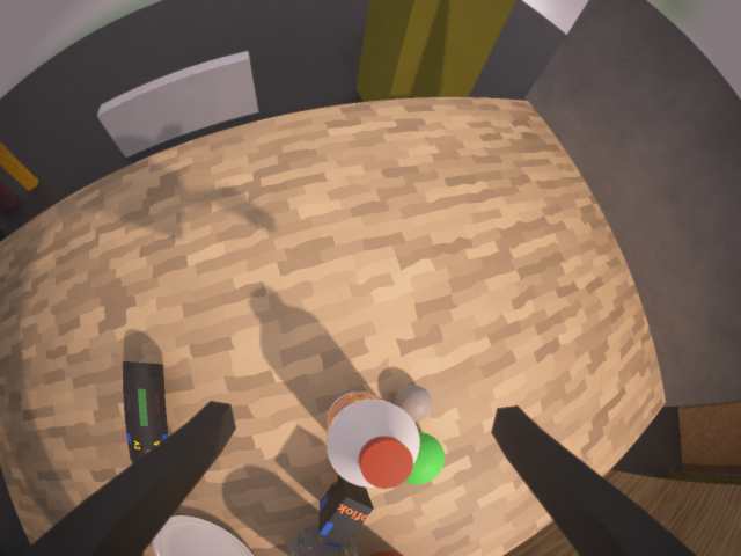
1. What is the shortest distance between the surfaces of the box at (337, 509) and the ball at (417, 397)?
8 centimeters
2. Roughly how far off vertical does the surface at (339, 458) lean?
33 degrees
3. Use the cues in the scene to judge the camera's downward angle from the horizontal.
70 degrees
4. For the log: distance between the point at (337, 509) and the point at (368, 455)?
11 centimeters
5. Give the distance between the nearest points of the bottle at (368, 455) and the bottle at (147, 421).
18 centimeters
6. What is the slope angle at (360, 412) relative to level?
57 degrees
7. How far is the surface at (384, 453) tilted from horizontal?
0 degrees
